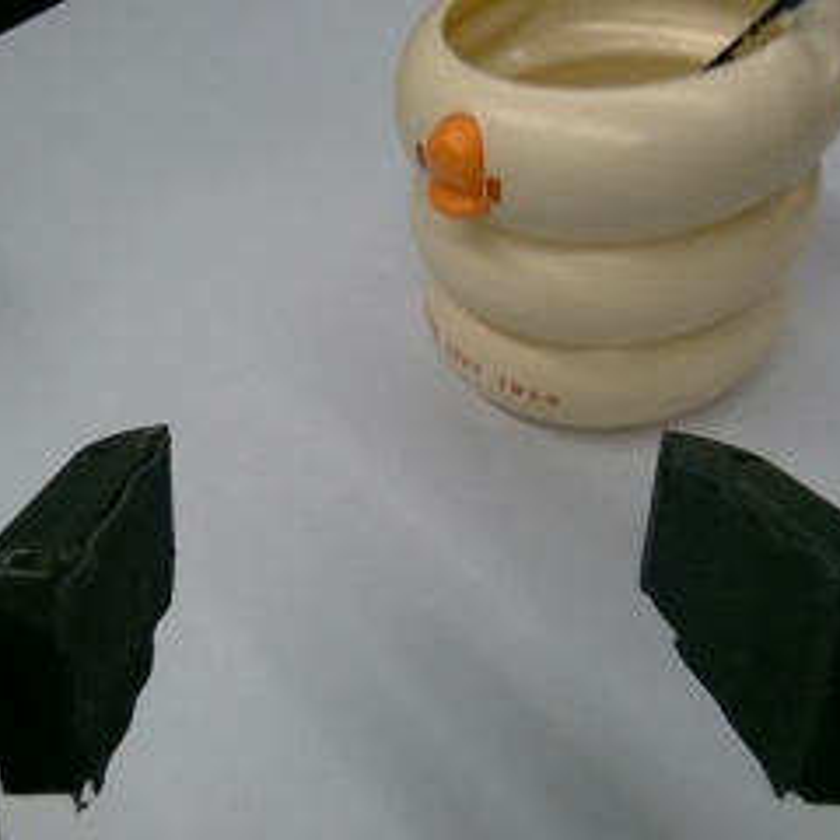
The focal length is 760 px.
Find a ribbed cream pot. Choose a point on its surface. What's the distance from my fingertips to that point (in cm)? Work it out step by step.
Where the fingertips would meet: at (394, 464), depth ≈ 11.2 cm
Ribbed cream pot: at (617, 183), depth ≈ 15.4 cm
Ahead = object depth - fingertip depth = 15.4 - 11.2 = 4.2 cm
Right of the fingertips ≈ 4.8 cm
Down from the fingertips ≈ -5.4 cm
Total distance = √(ahead² + right² + down²) = √(4.2² + 4.8² + (-5.4)²) = 8.4 cm
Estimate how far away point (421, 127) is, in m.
0.17
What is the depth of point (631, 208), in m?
0.16
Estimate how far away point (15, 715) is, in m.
0.07
